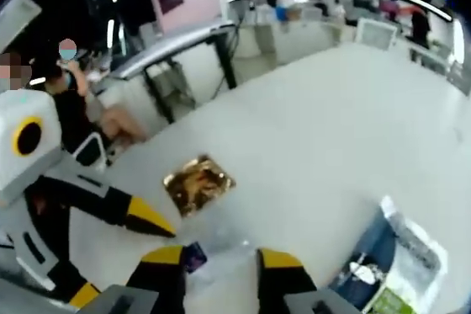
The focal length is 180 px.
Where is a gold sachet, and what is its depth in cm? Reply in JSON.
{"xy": [197, 183], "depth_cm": 18.6}
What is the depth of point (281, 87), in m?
0.29
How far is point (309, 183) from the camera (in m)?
0.15
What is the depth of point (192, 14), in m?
0.33
